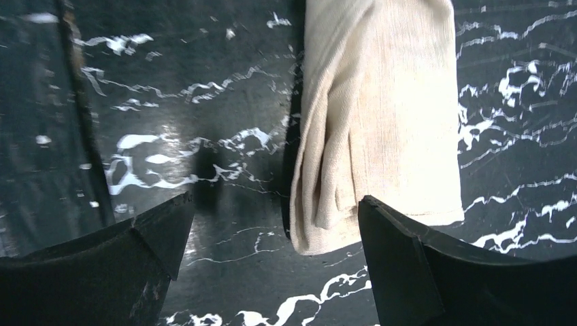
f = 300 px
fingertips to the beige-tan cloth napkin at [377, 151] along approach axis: 6.5 cm
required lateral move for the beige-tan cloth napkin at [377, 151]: Right
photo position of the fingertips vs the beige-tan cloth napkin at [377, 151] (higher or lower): Lower
